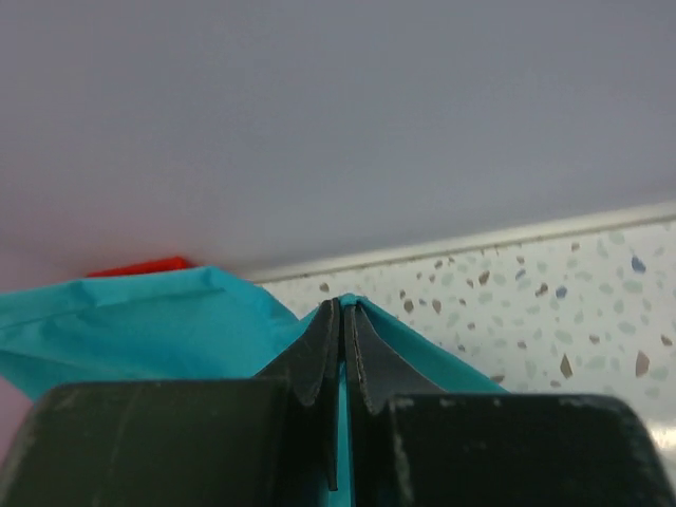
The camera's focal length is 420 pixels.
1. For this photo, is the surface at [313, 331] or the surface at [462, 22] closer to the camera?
surface at [313, 331]
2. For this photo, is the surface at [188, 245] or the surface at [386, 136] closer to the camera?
surface at [386, 136]
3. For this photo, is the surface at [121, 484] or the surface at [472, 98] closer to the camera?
surface at [121, 484]
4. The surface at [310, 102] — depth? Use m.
0.39
